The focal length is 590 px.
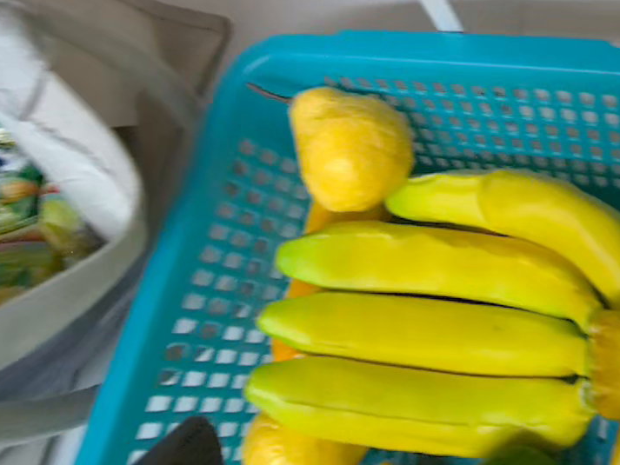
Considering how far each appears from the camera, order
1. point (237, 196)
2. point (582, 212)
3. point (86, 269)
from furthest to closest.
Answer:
point (237, 196)
point (86, 269)
point (582, 212)

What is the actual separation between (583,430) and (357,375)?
0.348 feet

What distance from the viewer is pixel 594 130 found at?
25.0 centimetres

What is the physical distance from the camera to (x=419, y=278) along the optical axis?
11.69 inches

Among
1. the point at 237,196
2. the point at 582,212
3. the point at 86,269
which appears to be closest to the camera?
the point at 582,212

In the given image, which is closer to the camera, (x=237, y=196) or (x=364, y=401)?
(x=364, y=401)

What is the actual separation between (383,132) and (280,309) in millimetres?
90

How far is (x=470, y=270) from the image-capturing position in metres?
0.291

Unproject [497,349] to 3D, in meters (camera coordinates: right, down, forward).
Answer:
(0.088, 0.053, 0.277)

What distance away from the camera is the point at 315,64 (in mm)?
301

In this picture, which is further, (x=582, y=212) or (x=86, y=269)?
(x=86, y=269)

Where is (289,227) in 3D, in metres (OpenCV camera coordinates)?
(-0.008, -0.004, 0.355)

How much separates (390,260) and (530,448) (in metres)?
0.104

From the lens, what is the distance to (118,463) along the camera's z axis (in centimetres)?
31.3

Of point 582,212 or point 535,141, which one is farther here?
point 535,141

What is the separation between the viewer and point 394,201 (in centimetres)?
31.2

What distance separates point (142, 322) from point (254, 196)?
2.87 inches

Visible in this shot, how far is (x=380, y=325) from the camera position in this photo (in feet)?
0.963

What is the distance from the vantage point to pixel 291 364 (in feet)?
0.972

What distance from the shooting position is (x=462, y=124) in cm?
29.2

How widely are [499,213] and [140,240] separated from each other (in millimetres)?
157

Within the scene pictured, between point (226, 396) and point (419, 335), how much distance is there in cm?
10.8

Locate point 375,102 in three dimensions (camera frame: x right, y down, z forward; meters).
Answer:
(0.032, -0.060, 0.290)
